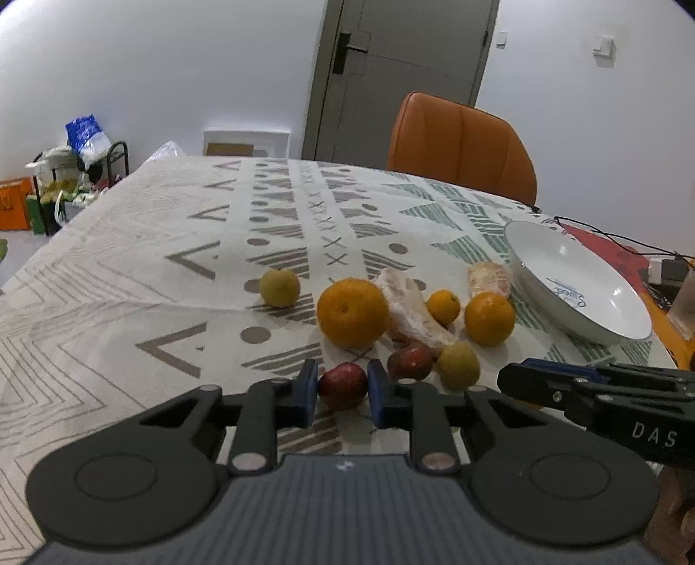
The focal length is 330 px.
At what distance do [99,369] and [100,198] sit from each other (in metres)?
0.272

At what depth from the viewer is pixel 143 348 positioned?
6.32 inches

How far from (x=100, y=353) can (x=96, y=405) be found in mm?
37

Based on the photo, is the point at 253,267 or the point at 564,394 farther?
the point at 253,267

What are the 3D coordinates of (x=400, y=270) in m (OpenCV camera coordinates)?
(0.048, -0.017, 0.275)

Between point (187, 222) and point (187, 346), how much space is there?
0.153m

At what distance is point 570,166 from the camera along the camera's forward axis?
92.1 cm

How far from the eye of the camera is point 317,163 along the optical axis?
1.593 ft

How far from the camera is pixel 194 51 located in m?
1.140

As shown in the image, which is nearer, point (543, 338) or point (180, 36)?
point (543, 338)

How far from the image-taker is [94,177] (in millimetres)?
1281

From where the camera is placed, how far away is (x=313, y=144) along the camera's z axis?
155.8 cm

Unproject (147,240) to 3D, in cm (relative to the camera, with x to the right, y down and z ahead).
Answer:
(-17.1, -4.4, 24.1)

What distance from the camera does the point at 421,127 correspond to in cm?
67.4

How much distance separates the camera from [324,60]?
129.1 centimetres

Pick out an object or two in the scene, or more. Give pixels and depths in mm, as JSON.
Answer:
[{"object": "desk", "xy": [130, 270], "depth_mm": 207}, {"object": "small red fruit", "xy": [342, 385], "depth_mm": 132}, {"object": "yellow-green fruit", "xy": [458, 365], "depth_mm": 176}]

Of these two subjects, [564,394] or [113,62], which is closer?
[564,394]

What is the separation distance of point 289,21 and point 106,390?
1684 mm
